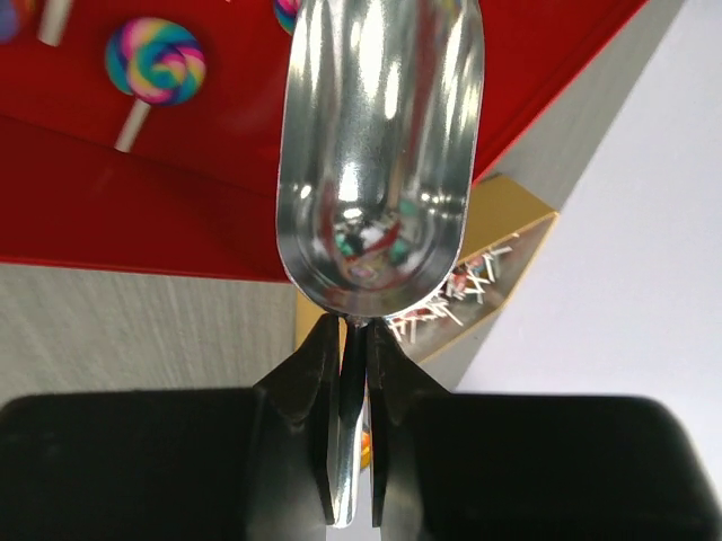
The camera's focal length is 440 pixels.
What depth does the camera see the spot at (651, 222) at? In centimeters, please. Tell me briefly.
Along the camera's viewing axis, the spot at (651, 222) is 42.0 centimeters out.

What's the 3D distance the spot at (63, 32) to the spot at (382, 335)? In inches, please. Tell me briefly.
The distance separating the spot at (63, 32) and the spot at (382, 335) is roughly 4.6 inches.

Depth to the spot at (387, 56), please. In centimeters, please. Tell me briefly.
From the lens, the spot at (387, 56) is about 11.8 centimeters away.

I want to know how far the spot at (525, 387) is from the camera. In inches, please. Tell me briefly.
In this image, the depth of the spot at (525, 387) is roughly 24.7 inches.

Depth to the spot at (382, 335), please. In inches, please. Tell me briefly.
Relative to the camera, the spot at (382, 335) sits at a depth of 4.6 inches.

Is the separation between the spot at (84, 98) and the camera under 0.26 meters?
yes

